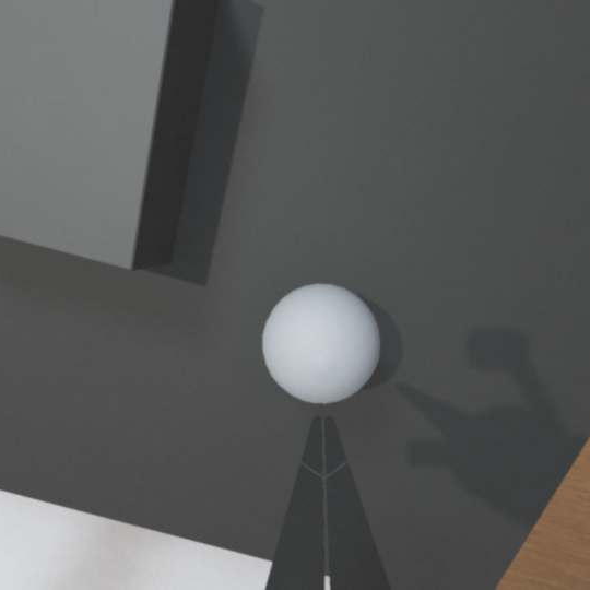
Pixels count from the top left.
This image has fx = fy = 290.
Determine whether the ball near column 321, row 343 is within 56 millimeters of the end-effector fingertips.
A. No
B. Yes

B.

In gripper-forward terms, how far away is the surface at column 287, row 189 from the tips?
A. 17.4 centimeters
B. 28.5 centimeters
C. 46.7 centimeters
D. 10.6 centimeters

D.

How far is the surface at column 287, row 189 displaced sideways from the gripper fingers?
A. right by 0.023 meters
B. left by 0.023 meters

B.

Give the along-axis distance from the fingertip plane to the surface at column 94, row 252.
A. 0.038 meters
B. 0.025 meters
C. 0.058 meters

C.

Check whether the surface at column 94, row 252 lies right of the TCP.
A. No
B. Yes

A.

